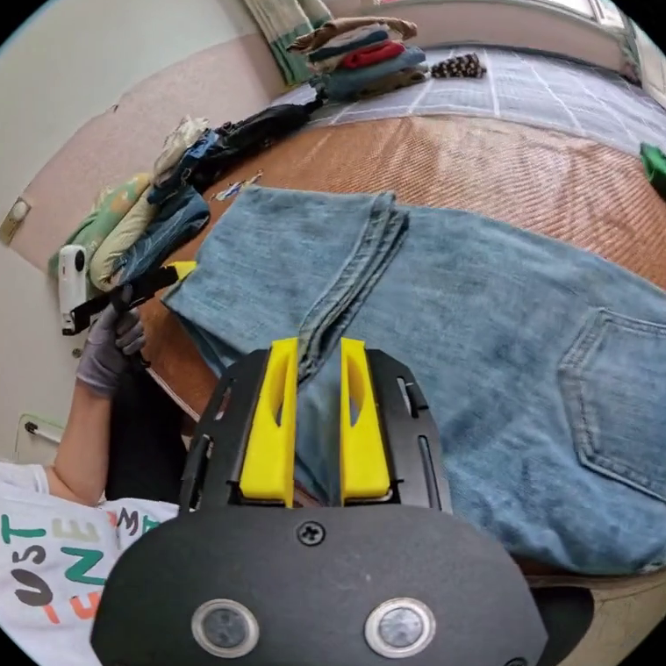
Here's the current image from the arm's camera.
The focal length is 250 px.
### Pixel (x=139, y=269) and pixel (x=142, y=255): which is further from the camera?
Pixel (x=142, y=255), I'd say.

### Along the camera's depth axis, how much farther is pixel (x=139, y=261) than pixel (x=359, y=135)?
Pixel (x=139, y=261) sits 16.8 centimetres further back.

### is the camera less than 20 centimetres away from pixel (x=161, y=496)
no

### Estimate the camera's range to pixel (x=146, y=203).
Around 96.3 centimetres.

